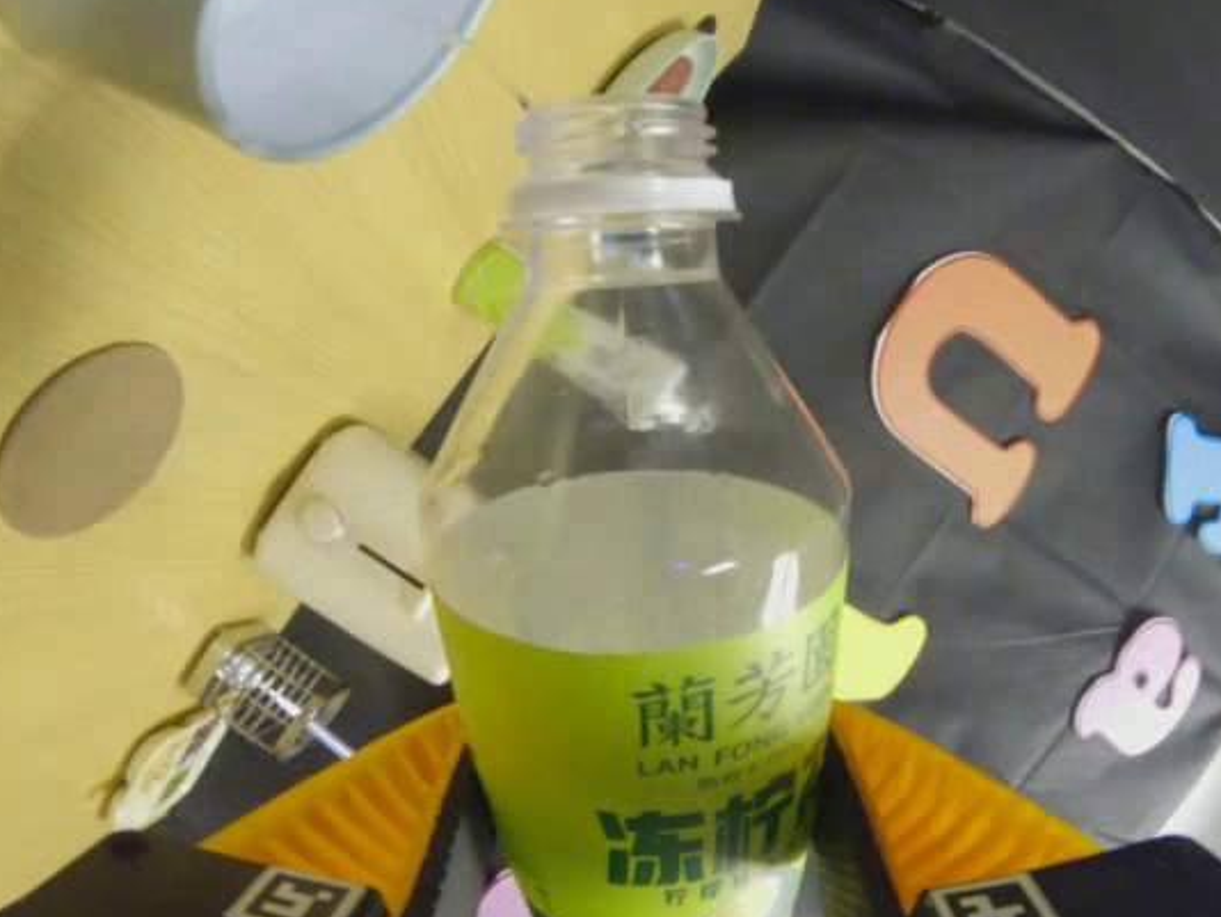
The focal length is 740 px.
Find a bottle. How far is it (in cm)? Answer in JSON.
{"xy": [636, 517], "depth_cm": 9.1}
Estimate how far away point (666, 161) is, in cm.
10.0
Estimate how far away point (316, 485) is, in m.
0.447
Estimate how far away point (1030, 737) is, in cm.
80.9
